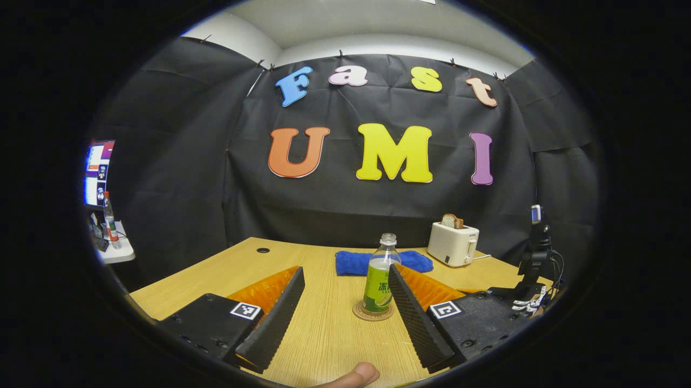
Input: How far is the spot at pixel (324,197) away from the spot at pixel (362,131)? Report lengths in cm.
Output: 36.7
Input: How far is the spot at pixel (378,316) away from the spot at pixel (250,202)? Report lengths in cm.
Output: 73.0
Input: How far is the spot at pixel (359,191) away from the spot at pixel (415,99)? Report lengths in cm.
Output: 60.8
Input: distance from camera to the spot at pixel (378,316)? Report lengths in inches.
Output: 9.9
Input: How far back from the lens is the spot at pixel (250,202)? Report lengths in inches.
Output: 28.3
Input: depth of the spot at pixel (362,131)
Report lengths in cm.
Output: 70.3
